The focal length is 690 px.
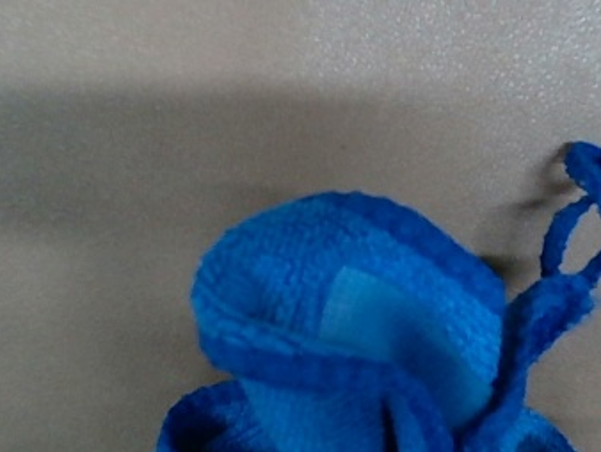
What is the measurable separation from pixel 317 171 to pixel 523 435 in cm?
7.1

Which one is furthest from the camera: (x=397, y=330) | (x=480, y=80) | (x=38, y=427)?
(x=38, y=427)

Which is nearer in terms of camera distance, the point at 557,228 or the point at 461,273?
the point at 461,273

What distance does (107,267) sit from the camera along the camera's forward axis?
158 millimetres

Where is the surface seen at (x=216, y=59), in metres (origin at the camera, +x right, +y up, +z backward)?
(-0.017, 0.034, -0.146)

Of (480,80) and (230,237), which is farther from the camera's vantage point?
(480,80)

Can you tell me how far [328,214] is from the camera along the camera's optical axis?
11.9cm

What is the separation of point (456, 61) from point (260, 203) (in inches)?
2.03

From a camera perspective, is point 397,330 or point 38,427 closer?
point 397,330

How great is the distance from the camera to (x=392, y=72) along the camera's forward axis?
143mm

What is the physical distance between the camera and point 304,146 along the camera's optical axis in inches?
5.83

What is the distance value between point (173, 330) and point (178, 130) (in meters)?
0.045

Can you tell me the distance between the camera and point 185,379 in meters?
0.161

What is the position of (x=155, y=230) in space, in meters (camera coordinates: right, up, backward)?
(-0.031, -0.001, -0.155)

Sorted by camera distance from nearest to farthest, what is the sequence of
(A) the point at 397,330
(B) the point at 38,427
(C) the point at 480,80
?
(A) the point at 397,330
(C) the point at 480,80
(B) the point at 38,427

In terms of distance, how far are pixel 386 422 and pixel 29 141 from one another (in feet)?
0.315

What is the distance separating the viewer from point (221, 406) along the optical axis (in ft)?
0.485

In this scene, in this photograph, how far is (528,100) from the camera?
5.57 inches

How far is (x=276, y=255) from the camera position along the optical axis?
0.115m

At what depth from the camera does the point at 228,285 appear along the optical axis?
11.5 centimetres

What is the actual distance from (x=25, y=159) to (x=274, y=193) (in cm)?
5.3

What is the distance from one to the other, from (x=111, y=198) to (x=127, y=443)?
0.058m

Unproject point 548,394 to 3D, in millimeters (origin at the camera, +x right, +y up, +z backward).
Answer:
(58, -39, -154)
